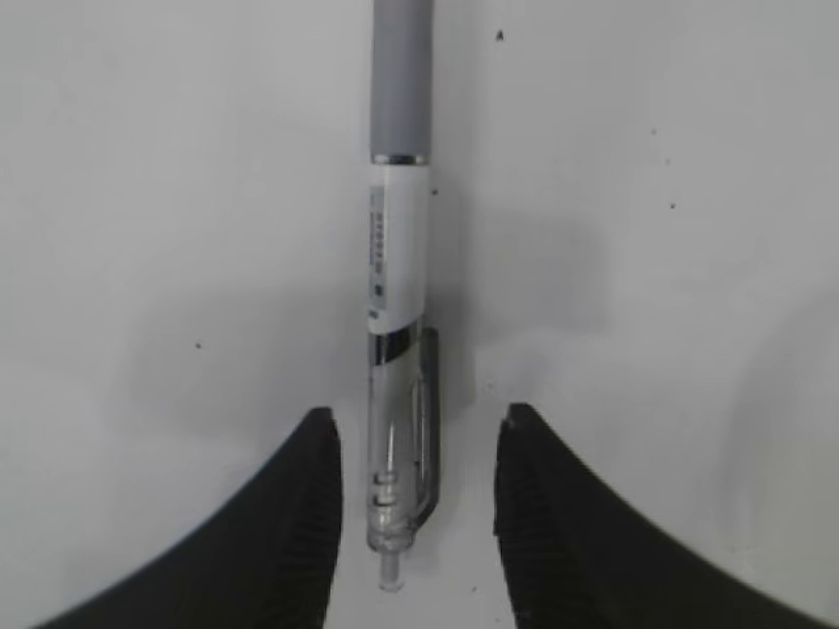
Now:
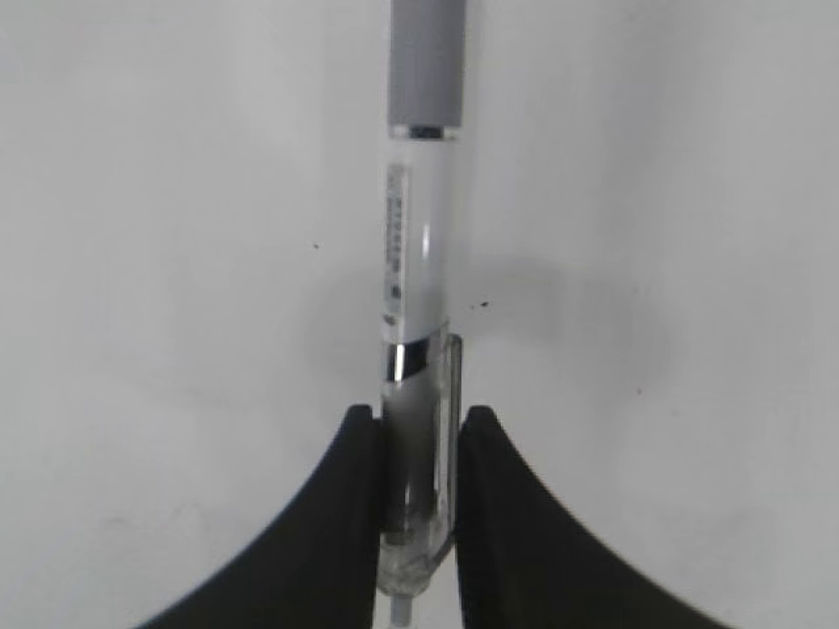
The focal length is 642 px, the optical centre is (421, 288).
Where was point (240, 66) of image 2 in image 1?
[178, 128]
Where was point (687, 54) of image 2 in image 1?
[608, 271]
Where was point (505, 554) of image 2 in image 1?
on the gripper
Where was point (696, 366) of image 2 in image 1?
hidden
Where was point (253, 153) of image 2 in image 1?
[162, 217]
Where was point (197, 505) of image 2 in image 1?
out of view
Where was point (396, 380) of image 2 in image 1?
moved
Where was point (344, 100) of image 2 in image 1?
[276, 198]
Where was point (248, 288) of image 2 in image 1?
[108, 348]
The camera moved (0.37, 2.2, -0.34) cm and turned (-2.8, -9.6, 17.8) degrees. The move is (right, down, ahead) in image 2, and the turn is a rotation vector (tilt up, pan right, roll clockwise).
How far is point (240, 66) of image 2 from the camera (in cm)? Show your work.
Match in image 1: (178, 128)
Lens distortion: small
With the camera's turn undone = (178, 128) rotated by (2.8, 9.6, -17.8) degrees = (252, 167)
Shift in y = 167 - 66 = 101 px
Pixels from centre = 167 - 288 = -121 px
Depth = (focal length * move down - pixels from centre * move ahead) / shift = (642 * 2.2 - (-121) * (-0.34)) / 101 = (1412.4 - 41.14) / 101 = 1371.26 / 101 = 13.6 cm
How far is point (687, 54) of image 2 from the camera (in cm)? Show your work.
Match in image 1: (608, 271)
Lens distortion: small
With the camera's turn undone = (608, 271) rotated by (2.8, 9.6, -17.8) degrees = (711, 160)
Shift in y = 160 - 54 = 106 px
Pixels from centre = 160 - 288 = -128 px
Depth = (focal length * move down - pixels from centre * move ahead) / shift = (642 * 2.2 - (-128) * (-0.34)) / 106 = (1412.4 - 43.52) / 106 = 1368.88 / 106 = 12.9 cm
